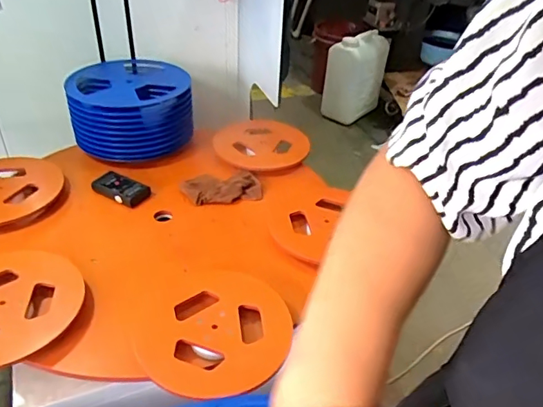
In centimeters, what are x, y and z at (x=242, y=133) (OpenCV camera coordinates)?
(-8.3, -20.0, 140.5)

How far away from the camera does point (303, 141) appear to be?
140.9 cm

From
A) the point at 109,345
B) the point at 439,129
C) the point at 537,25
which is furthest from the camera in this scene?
the point at 109,345

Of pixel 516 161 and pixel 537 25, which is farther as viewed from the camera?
pixel 516 161

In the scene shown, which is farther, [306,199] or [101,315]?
[306,199]

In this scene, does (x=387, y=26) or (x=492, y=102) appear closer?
(x=492, y=102)

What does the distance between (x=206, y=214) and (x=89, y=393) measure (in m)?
0.465

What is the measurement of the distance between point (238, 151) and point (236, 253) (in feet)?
1.311

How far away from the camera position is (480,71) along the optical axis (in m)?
0.273

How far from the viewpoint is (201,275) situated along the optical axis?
981mm

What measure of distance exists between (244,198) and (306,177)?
20.2 centimetres

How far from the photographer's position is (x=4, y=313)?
0.894 meters

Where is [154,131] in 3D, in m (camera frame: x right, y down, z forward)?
(-0.312, -0.192, 1.322)

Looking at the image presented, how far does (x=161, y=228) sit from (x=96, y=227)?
143 millimetres

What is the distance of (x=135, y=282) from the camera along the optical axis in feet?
3.279

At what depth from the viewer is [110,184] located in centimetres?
123.7

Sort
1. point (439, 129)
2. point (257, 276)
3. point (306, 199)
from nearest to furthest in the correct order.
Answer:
point (439, 129)
point (257, 276)
point (306, 199)

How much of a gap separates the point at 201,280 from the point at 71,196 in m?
0.457

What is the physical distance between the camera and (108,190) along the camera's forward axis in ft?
4.011

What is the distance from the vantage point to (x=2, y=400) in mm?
1307

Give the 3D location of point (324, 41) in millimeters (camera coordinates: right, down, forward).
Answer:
(304, -921, 2786)

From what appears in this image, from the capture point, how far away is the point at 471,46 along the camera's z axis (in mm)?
269

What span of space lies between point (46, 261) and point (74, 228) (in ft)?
0.402
